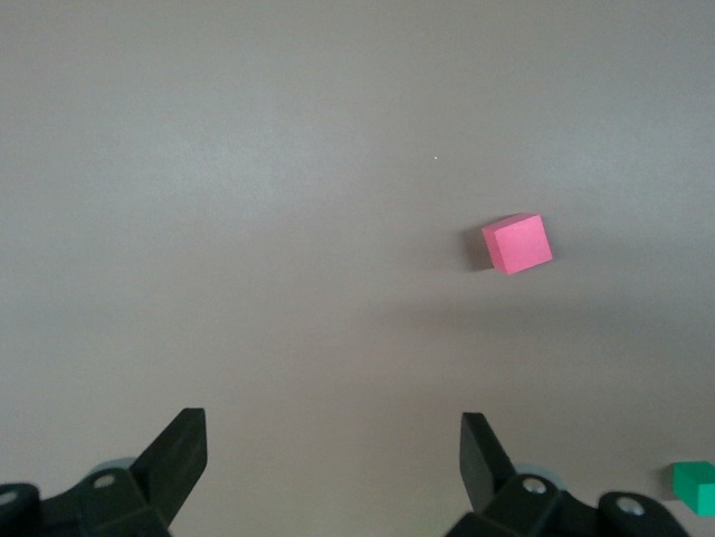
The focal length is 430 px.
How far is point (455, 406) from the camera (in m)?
0.641
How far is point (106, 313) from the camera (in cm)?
63.6
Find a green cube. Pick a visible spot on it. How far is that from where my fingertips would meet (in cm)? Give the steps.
Where the fingertips would meet: at (333, 437), depth: about 16.4 cm
Green cube: at (695, 487), depth: about 60.6 cm
Ahead = object depth - fingertip depth = 60.6 - 16.4 = 44.2 cm
Right of the fingertips: about 48.1 cm
Down from the fingertips: about 23.8 cm
Straight-line distance = sqrt(ahead^2 + right^2 + down^2) = sqrt(44.2^2 + 48.1^2 + 23.8^2) = 69.5 cm
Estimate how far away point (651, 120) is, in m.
0.565
